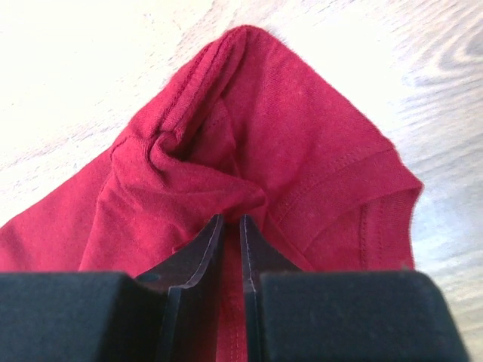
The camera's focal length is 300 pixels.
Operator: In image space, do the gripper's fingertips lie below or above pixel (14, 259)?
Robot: Above
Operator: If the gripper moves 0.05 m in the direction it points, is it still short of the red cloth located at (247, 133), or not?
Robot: No
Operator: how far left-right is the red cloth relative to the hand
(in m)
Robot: 0.008 m to the right
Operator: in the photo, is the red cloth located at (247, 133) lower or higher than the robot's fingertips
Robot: Higher
